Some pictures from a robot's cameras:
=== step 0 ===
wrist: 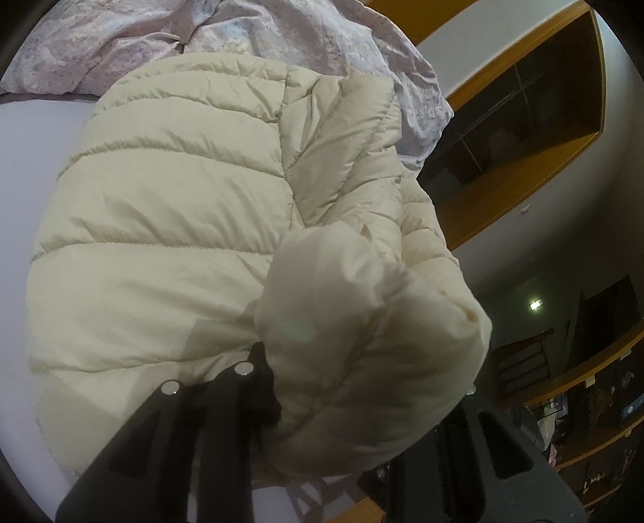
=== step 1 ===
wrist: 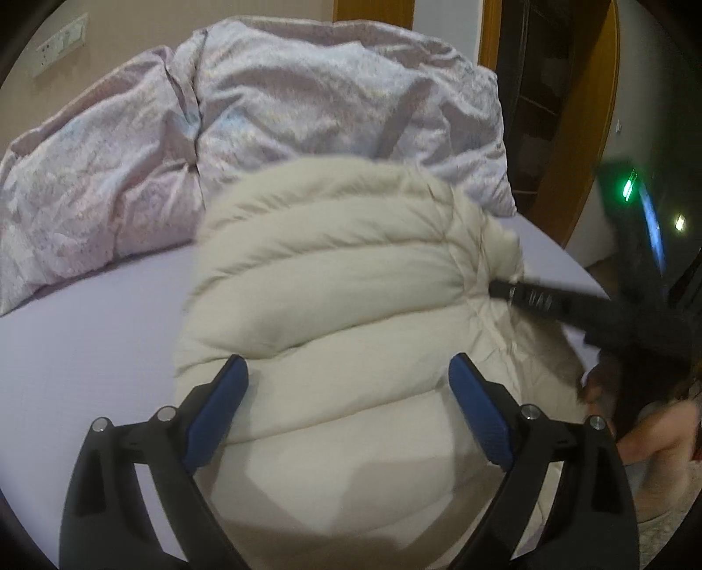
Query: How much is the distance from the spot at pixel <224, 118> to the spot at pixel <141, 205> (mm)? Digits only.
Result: 167
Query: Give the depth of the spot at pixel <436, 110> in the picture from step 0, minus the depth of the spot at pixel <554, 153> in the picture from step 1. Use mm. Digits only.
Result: -562
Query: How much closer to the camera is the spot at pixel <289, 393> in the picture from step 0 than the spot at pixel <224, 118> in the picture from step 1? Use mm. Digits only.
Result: 230
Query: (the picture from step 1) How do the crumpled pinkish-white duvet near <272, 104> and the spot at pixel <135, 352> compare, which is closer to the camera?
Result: spot at pixel <135, 352>
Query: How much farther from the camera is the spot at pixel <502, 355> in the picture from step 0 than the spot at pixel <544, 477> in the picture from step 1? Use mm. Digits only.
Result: 3161
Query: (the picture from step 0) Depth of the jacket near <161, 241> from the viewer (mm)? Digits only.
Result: 112
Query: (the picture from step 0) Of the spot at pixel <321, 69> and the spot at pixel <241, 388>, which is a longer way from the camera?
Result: spot at pixel <321, 69>
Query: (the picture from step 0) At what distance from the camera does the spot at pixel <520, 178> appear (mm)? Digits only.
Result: 1038
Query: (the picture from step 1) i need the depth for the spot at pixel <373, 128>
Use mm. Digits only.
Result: 333
